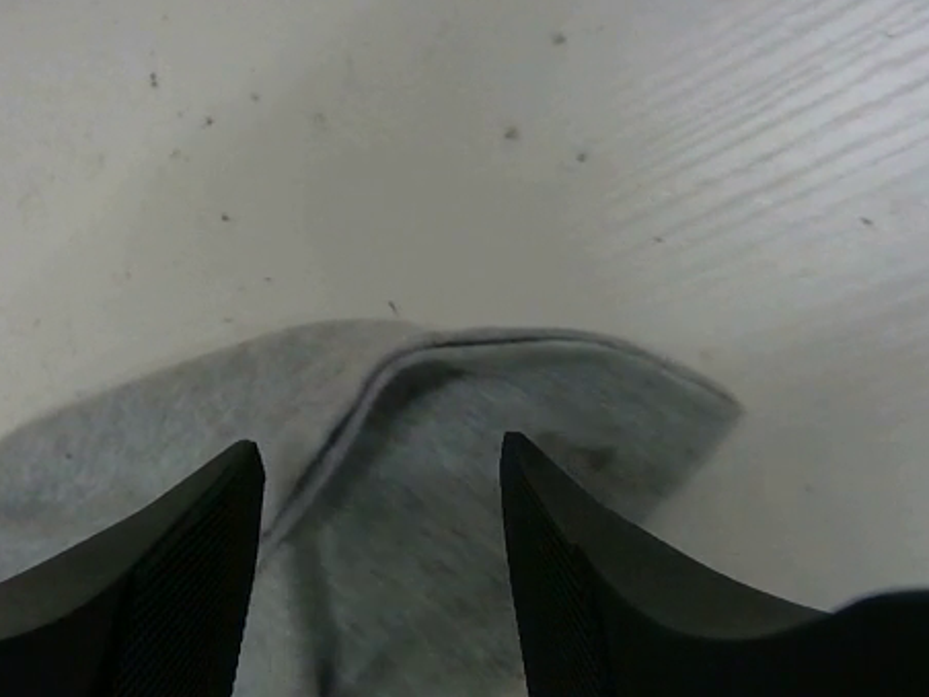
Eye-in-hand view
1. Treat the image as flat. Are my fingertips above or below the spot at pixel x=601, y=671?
above
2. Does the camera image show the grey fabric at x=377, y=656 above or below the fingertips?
below
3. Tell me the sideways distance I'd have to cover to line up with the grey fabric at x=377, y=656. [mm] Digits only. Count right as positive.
-2
